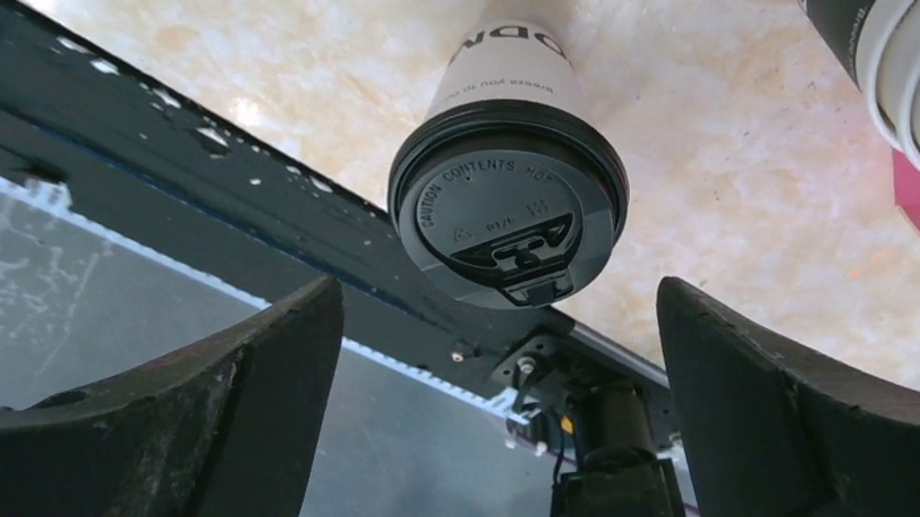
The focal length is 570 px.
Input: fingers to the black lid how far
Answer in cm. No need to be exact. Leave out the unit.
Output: 5
